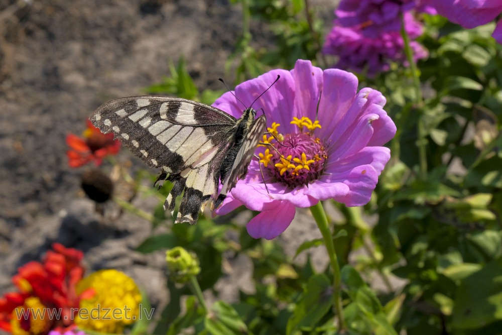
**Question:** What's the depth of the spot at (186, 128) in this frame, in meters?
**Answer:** 0.208

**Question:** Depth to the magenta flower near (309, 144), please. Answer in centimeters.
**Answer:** 21.0

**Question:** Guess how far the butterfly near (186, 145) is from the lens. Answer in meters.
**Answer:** 0.207

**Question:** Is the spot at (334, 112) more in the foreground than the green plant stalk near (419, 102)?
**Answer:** yes

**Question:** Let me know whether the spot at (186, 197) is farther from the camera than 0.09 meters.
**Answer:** yes

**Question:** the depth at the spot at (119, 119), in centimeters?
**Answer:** 20.4

